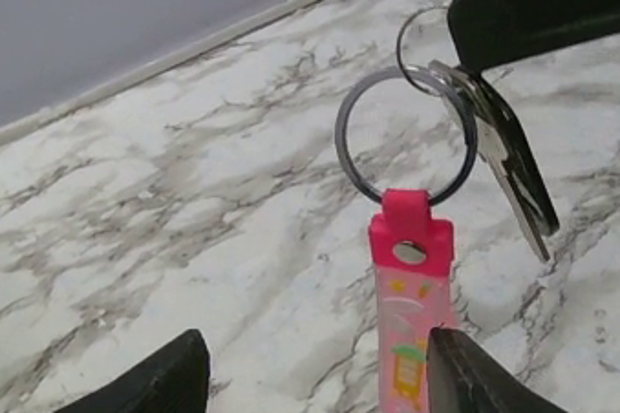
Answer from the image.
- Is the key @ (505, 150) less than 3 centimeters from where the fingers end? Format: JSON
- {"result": false}
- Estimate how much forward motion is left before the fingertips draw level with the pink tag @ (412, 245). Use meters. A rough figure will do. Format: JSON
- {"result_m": 0.02}
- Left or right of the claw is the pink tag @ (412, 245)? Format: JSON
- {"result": "right"}
